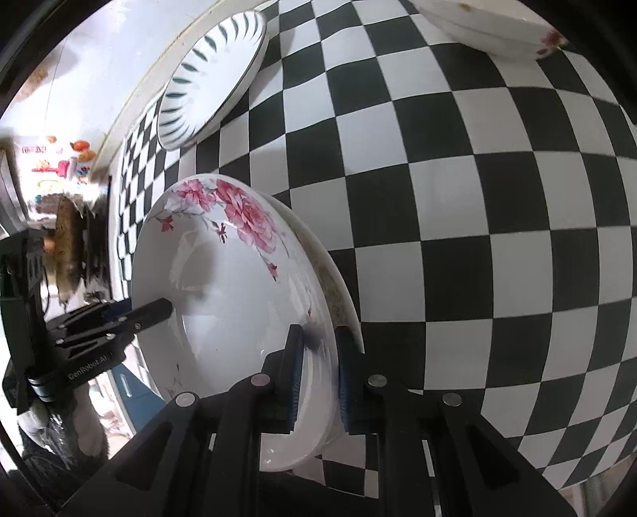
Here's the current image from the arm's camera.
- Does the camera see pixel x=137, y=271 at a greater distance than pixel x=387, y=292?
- yes
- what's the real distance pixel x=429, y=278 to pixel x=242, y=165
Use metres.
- 0.157 m
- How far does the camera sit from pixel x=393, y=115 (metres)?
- 0.118 m
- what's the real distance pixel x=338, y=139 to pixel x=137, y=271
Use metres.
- 0.202 m
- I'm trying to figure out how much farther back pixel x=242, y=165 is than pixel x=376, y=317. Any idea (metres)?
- 0.041 m
